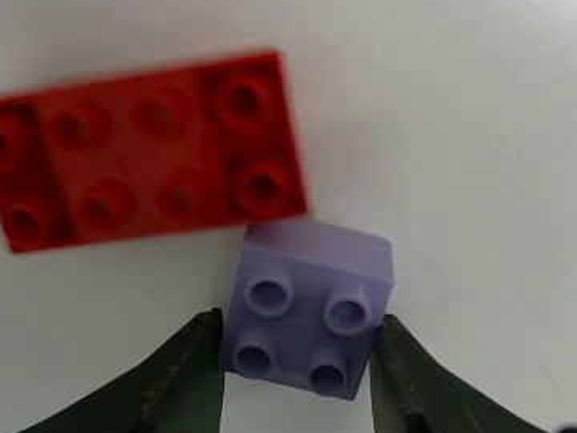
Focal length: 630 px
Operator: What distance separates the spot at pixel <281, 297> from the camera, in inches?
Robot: approximately 4.9 in
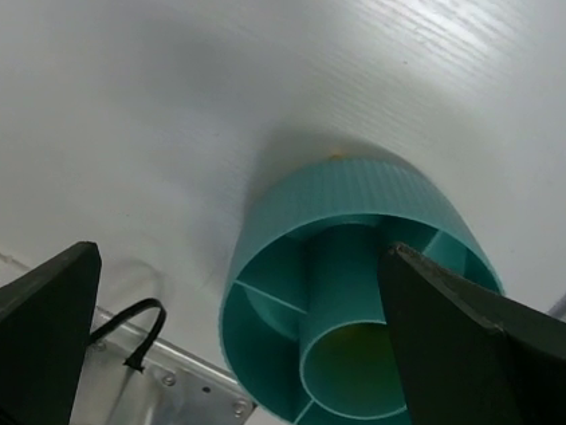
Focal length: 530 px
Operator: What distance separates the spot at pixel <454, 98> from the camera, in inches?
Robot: approximately 12.5 in
